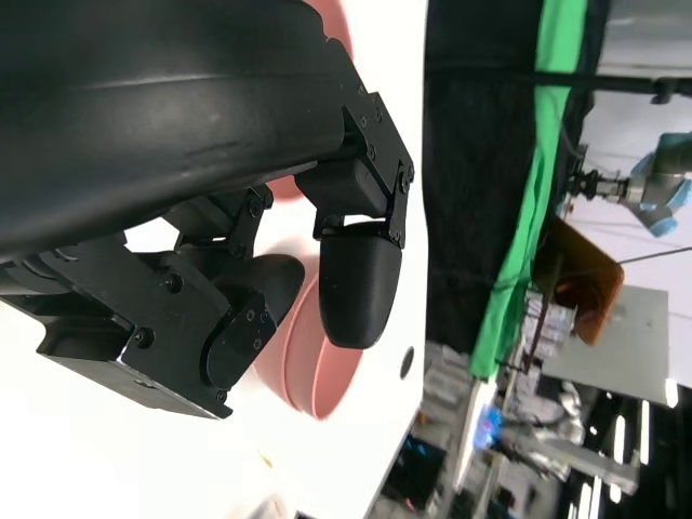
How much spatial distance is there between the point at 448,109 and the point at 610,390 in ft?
3.64

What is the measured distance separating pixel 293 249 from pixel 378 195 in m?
0.24

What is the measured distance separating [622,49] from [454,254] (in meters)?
1.31

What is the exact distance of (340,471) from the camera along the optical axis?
0.58m

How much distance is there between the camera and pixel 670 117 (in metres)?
1.75

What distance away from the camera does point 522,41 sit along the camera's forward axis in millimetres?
684

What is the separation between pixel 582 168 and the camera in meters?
1.30

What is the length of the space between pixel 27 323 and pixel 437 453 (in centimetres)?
360.1

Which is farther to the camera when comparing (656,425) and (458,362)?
(656,425)

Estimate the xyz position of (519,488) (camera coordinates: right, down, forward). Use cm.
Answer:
(162.9, 222.1, 413.0)

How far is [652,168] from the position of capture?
115.5cm

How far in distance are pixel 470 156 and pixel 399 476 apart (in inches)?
117.61

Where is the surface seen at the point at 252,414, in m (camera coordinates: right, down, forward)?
(-0.083, 0.129, 0.357)

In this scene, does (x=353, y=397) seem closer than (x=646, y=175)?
Yes

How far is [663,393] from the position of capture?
1332mm

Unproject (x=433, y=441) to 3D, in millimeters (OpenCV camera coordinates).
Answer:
(676, 1516, 3557)

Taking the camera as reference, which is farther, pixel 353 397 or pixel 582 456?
pixel 582 456

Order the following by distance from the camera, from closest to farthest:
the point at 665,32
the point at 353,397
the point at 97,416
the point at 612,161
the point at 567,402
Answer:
the point at 97,416 < the point at 353,397 < the point at 665,32 < the point at 612,161 < the point at 567,402

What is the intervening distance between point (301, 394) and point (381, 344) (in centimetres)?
34.2

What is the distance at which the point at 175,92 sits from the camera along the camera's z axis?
6.1 cm

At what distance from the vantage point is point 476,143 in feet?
2.80

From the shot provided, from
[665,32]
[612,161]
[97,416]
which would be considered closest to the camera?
[97,416]

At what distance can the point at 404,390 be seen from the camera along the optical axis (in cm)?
77.7
